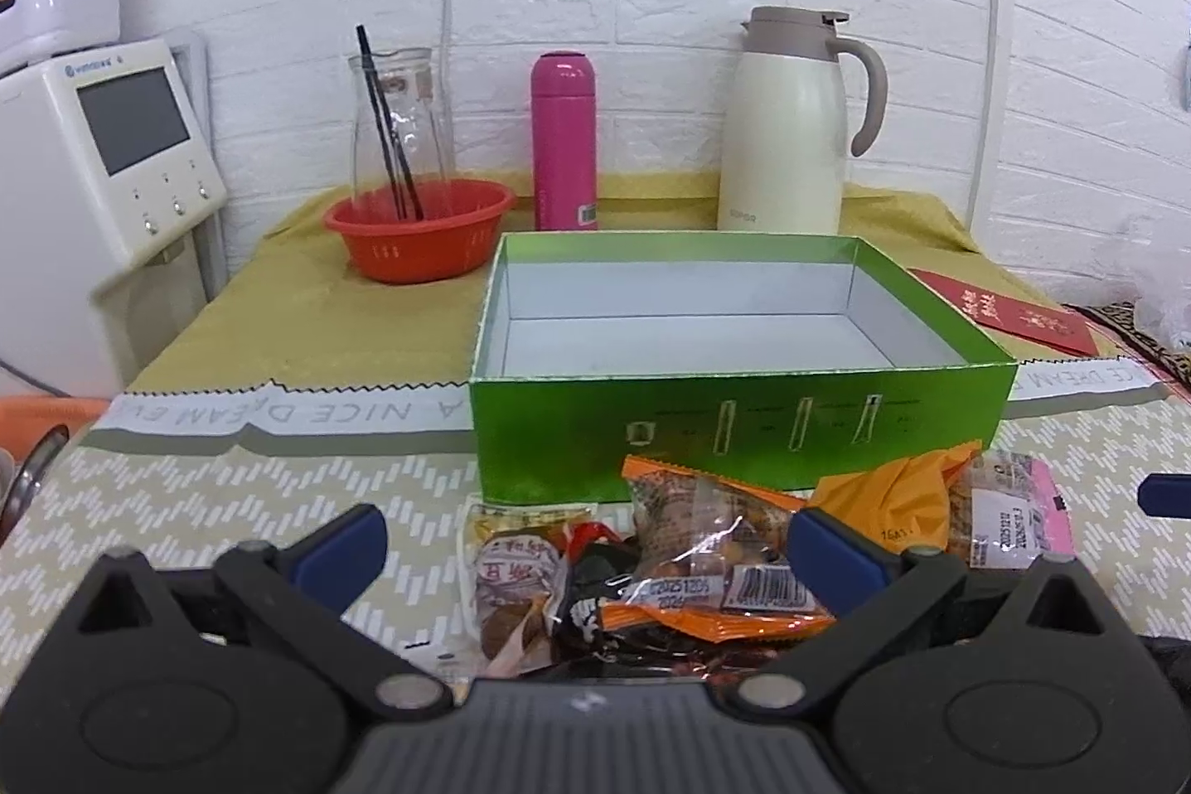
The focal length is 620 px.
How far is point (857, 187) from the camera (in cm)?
68.6
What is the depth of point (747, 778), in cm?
4.6
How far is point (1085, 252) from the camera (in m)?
0.744
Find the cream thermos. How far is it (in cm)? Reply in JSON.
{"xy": [794, 121], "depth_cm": 53.5}
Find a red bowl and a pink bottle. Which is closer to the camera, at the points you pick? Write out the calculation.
Red bowl: pixel (419, 229), depth ≈ 48.3 cm
Pink bottle: pixel (563, 141), depth ≈ 56.1 cm
Compare the depths: 48.3 < 56.1
Closer: red bowl
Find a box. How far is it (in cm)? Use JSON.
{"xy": [740, 414], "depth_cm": 26.7}
